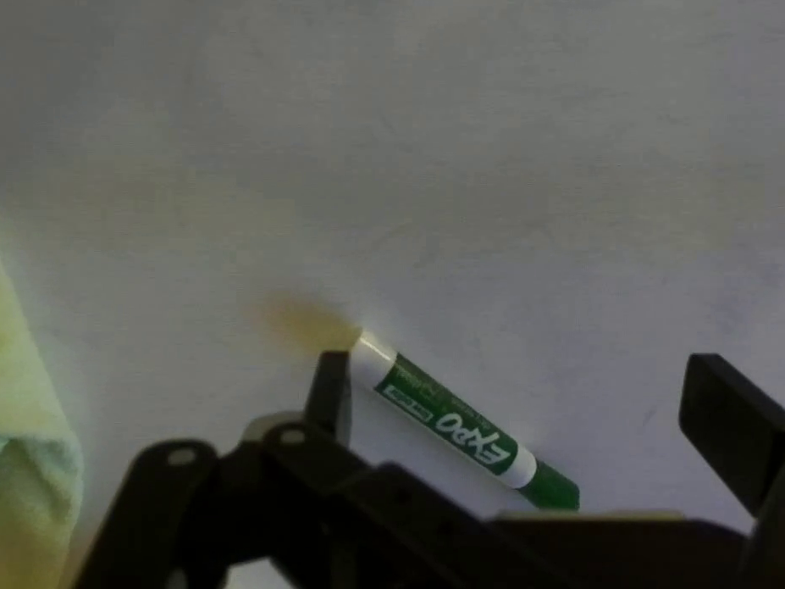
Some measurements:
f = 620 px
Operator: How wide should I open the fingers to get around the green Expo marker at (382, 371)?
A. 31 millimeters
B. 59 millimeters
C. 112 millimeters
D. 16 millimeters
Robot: D.
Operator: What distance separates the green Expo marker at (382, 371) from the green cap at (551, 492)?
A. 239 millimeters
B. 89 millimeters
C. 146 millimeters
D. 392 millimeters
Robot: B.
